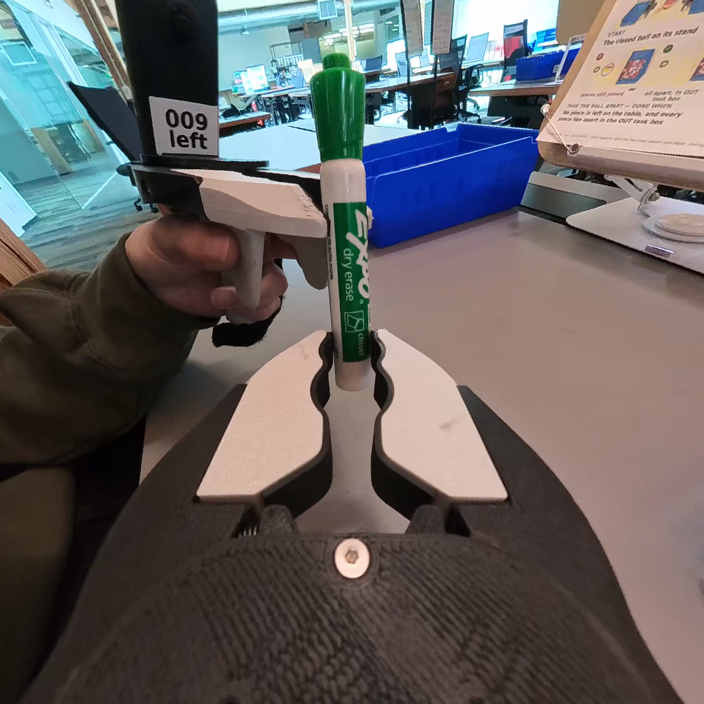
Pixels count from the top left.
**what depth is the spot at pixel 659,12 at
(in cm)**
28.8 centimeters

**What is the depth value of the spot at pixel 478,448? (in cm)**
7.4 centimeters

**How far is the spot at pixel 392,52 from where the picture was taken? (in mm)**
4755 millimeters

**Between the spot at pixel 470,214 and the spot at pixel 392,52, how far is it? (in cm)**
629.8 centimeters

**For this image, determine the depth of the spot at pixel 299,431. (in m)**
0.078 meters

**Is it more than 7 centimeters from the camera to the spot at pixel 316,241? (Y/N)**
Y

